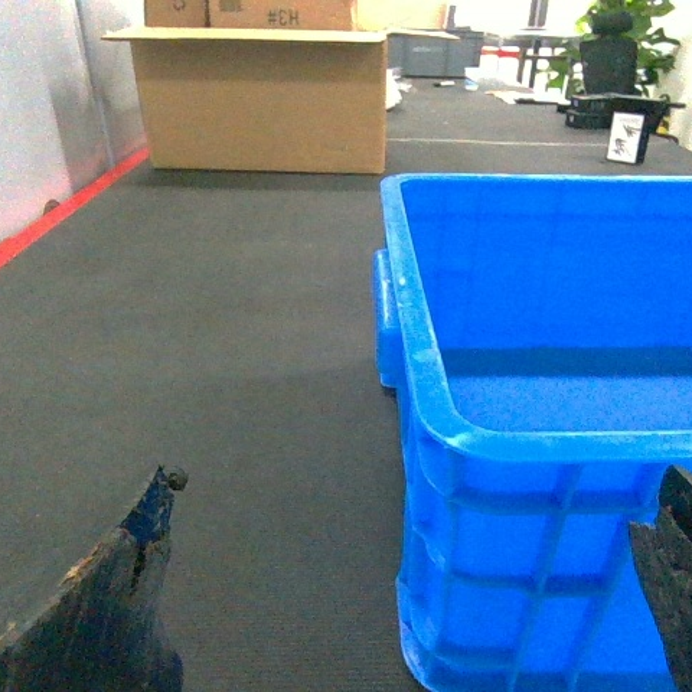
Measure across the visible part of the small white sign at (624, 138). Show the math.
Physical span ~ 9.9 cm
Edges: (621, 160), (629, 114)
Span in the image = sqrt((629 - 621)**2 + (160 - 114)**2) = 47 px
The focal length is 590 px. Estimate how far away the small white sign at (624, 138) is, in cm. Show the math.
Depth = focal length * physical span / span in the image = 590 * 9.9 / 47 = 124.3 cm
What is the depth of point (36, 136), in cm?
92.1
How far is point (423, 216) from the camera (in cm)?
46.9
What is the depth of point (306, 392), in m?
0.498
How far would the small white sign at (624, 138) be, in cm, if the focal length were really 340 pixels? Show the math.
Depth = focal length * physical span / span in the image = 340 * 9.9 / 47 = 71.6 cm
